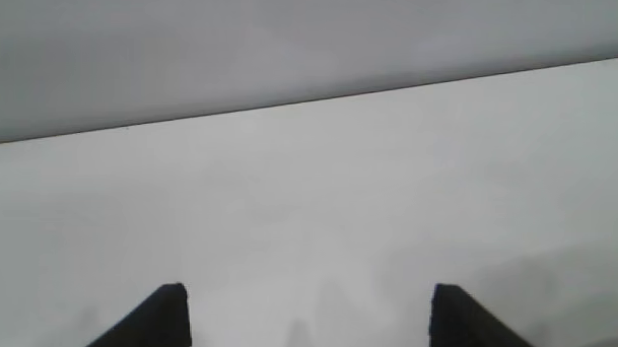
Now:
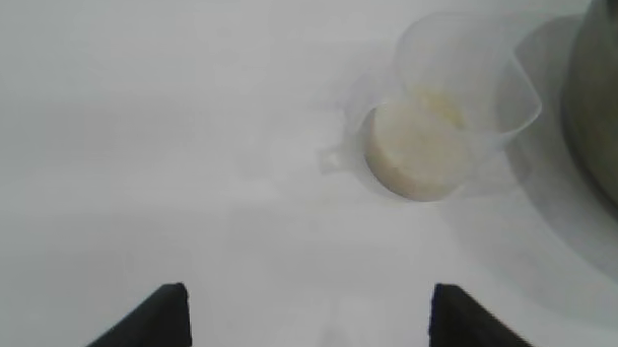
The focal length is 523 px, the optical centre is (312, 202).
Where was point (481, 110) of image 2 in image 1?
out of view
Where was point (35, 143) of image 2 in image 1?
out of view
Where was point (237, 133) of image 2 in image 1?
out of view
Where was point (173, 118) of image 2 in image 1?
out of view
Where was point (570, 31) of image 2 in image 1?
out of view
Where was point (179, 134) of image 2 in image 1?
out of view
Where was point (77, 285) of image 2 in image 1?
out of view
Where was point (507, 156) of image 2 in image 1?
out of view
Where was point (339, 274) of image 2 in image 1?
out of view
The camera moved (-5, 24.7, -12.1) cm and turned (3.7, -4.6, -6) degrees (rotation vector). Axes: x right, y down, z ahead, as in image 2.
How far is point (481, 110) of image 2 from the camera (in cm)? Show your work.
In image 1: out of view, so can't triangulate
Depth ≈ 30.0 cm
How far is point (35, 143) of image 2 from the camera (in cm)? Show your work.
In image 1: out of view, so can't triangulate
Depth ≈ 27.1 cm
